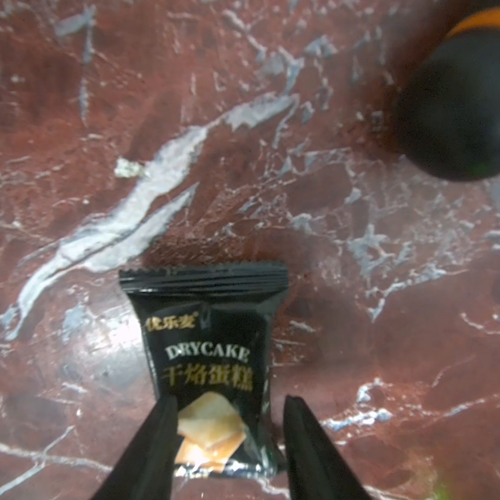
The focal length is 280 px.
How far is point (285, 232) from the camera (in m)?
0.10
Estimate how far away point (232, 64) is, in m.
0.08
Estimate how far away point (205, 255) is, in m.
0.10
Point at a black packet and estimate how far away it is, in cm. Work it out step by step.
Position in the image: (206, 310)
Opposite edges: (202, 266), (216, 476)
Size in pixels = sqrt((216 - 202)**2 + (476 - 266)**2) = 210 px
Physical size ~ 6.9 cm
Distance from the camera = focal length * physical size / size in pixels = 280 * 6.9 / 210 = 9.2 cm
